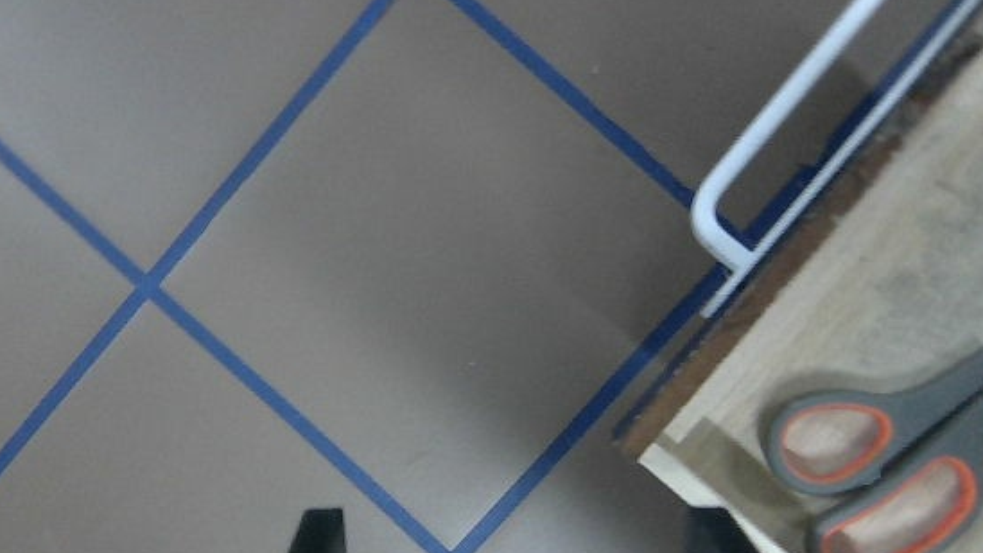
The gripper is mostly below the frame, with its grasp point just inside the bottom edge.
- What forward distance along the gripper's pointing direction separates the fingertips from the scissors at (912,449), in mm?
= 174
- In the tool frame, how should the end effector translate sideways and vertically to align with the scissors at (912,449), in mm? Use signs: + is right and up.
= (166, -44)
